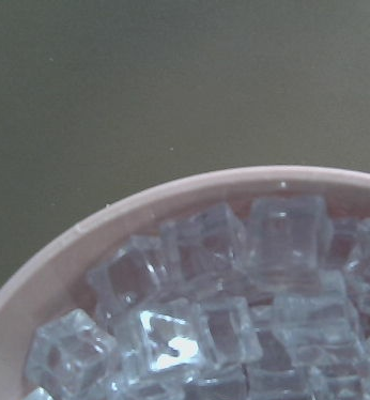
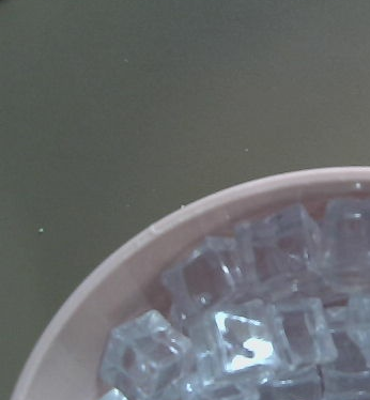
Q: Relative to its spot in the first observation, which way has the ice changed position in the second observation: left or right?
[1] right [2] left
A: [1] right
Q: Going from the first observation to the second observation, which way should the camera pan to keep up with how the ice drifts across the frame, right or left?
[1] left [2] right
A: [2] right
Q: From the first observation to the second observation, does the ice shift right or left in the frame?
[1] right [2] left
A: [1] right
